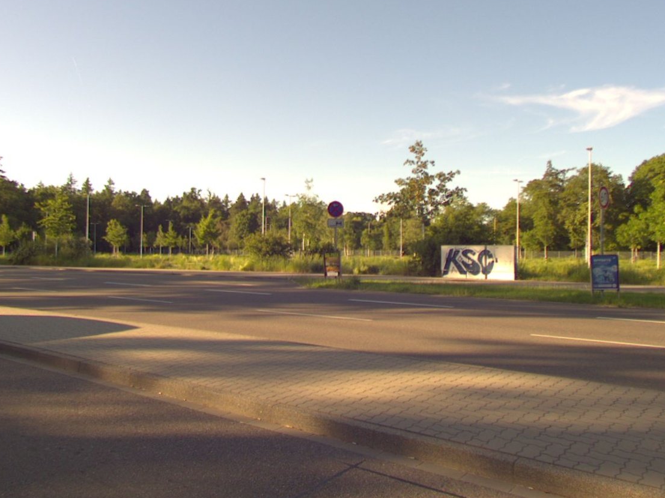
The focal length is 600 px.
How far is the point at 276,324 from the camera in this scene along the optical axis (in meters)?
10.9

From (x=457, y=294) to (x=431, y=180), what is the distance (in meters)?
11.9

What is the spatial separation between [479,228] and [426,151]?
424cm

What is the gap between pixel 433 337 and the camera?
9.43 m

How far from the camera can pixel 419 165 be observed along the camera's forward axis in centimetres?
2964

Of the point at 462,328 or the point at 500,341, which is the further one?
the point at 462,328

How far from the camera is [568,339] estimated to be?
364 inches

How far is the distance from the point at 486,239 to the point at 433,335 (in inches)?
749

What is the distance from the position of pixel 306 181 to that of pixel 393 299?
130ft

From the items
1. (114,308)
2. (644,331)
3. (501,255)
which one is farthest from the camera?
(501,255)

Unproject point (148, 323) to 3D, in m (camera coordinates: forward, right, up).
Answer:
(10.97, -3.43, -1.35)

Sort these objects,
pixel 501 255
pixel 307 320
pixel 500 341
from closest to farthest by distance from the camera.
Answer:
1. pixel 500 341
2. pixel 307 320
3. pixel 501 255

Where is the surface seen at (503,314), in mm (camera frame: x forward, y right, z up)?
(12888, 3544, -1312)

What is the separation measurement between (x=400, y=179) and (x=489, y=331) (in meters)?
20.2

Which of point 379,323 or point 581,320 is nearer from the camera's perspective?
point 379,323

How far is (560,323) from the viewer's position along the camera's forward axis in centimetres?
1131

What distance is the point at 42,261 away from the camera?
44985 millimetres

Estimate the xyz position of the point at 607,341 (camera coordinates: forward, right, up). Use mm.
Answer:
(9233, 4007, -1309)

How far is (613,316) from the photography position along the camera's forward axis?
12.8 meters

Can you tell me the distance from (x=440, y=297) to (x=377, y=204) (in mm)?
11938

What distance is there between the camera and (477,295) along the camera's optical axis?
59.2 feet

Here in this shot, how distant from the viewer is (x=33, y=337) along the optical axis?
8341 mm
